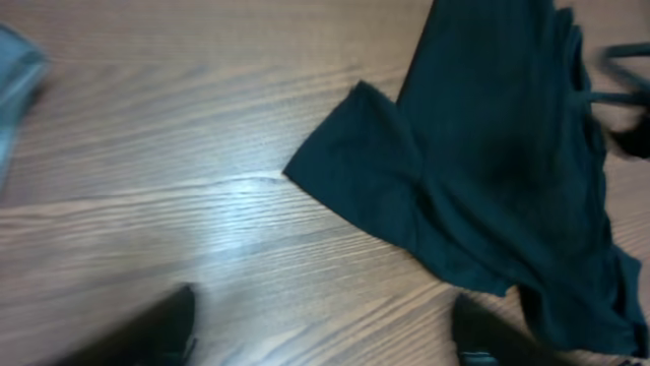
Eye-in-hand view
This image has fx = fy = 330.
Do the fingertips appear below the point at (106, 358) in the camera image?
No.
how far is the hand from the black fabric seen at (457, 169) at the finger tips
The separation between the fingertips and the black fabric seen at (457, 169) measures 399 millimetres.
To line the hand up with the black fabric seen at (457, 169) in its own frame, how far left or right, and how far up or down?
The alignment correction needed for the black fabric seen at (457, 169) in the tool frame is 178 millimetres to the right and 107 millimetres down.
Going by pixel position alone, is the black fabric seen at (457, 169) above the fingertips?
Yes.
